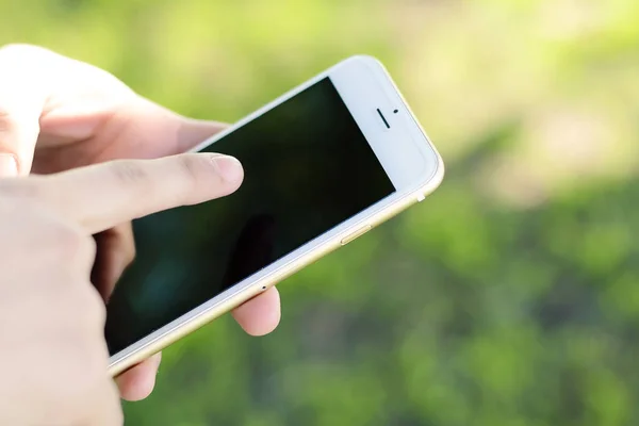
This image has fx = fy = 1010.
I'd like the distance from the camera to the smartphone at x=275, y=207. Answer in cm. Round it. 31 cm
